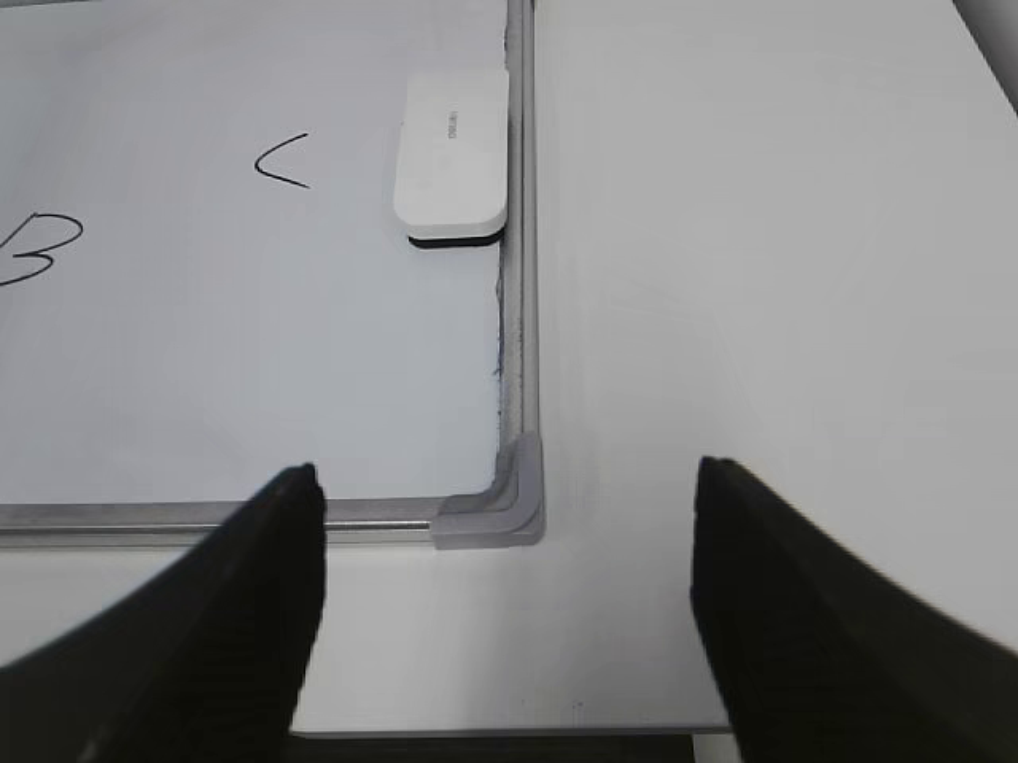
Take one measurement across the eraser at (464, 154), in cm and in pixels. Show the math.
True size ≈ 6.1 cm
Edge pixels: (397, 154), (508, 155)
Size in the image = sqrt((508 - 397)^2 + (155 - 154)^2) = 111 px
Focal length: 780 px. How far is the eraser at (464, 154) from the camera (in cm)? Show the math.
Distance = focal length * true size / size in the image = 780 * 6.1 / 111 = 42.9 cm
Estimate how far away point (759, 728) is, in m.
0.097
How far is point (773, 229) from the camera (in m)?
0.397
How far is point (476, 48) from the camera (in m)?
0.501
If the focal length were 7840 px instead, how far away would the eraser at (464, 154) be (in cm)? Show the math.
Distance = focal length * true size / size in the image = 7840 * 6.1 / 111 = 430.8 cm
